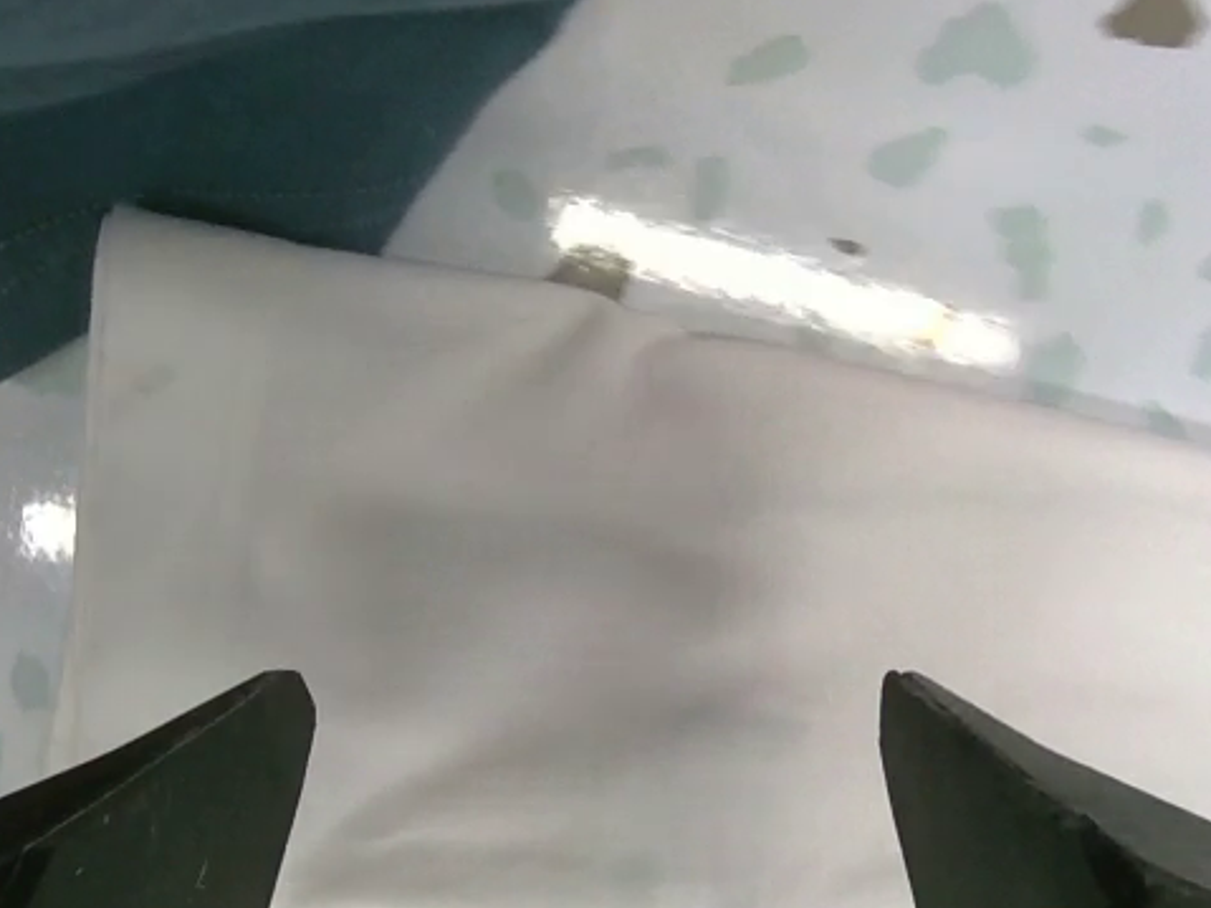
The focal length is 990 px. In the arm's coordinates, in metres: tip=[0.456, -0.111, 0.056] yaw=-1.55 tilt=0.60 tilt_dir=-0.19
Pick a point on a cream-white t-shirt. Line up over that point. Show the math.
Cream-white t-shirt: pixel (704, 595)
Spot straight below the gripper: (567, 600)
Error right in the image ≈ 0.027 m
Error up in the image ≈ 0.000 m
Image right, in the arm's axes = (cos(yaw), sin(yaw)) = (cos(-1.55), sin(-1.55)) = (0.021, -1.000)
Image up, in the arm's axes = (-sin(yaw), cos(yaw)) = (1.000, 0.021)
Move = error right × image right + error up × image up = 0.027 × (0.021, -1.000) + 0.000 × (1.000, 0.021) = (0.001, -0.027) m
New position = tip + move = (0.456, -0.111) + (0.001, -0.027) = (0.457, -0.138) m
Length of the move = √(0.001² + (-0.027)²) = 0.027 m
Already lined up (within 0.02 m)? 0.027 ≥ 0.02, so no
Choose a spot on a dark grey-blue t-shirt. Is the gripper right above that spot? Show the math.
Dark grey-blue t-shirt: pixel (150, 142)
Spot straight below the gripper: (567, 600)
Error right in the image ≈ -0.065 m
Error up in the image ≈ 0.080 m
Image right, in the arm's axes = (cos(yaw), sin(yaw)) = (cos(-1.55), sin(-1.55)) = (0.021, -1.000)
Image up, in the arm's axes = (-sin(yaw), cos(yaw)) = (1.000, 0.021)
Move = error right × image right + error up × image up = -0.065 × (0.021, -1.000) + 0.080 × (1.000, 0.021) = (0.079, 0.067) m
New position = tip + move = (0.456, -0.111) + (0.079, 0.067) = (0.535, -0.044) m
Length of the move = √(0.079² + 0.067²) = 0.104 m
Lined up (within 0.02 m)? 0.104 ≥ 0.02, so no
